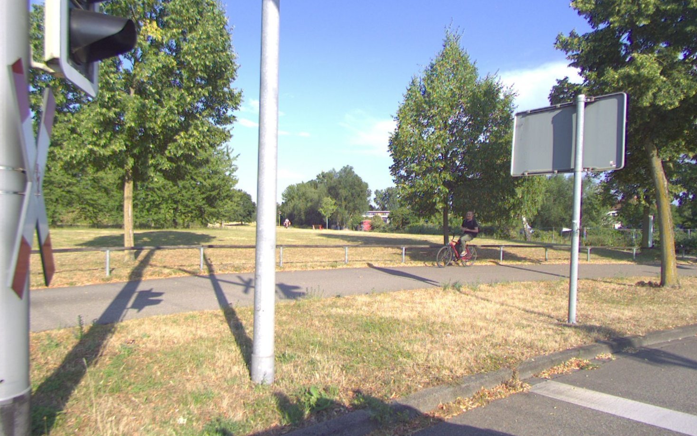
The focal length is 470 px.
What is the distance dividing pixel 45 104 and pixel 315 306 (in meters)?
5.51

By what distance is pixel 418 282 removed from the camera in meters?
11.8

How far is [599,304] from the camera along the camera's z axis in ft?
31.0

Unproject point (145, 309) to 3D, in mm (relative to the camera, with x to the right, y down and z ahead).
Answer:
(-3299, 1435, 7413)

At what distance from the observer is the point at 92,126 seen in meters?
11.0

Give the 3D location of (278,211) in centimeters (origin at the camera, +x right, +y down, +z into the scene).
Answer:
(-65, -6, 431)

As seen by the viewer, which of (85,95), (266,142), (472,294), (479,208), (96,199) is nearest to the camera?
(85,95)

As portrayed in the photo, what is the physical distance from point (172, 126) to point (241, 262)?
4384 mm

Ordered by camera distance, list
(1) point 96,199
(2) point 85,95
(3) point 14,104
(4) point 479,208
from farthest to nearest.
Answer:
(1) point 96,199 > (4) point 479,208 > (2) point 85,95 > (3) point 14,104

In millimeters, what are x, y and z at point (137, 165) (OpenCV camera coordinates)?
(-6397, -1531, 13960)

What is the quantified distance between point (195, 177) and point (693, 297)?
32.8 metres

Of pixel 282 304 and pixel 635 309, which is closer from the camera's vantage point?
pixel 282 304

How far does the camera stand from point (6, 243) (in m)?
19.0

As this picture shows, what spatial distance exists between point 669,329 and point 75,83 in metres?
7.91

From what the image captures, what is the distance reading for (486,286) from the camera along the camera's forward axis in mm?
11363

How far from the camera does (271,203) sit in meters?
4.18

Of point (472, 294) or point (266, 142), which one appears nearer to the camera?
point (266, 142)

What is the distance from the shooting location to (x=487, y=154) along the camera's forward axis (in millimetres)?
17239

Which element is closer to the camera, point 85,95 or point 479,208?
point 85,95

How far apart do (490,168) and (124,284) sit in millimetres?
13423

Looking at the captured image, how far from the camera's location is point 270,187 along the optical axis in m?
4.20

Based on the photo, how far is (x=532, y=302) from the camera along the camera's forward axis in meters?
9.49

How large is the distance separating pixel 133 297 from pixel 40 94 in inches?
243
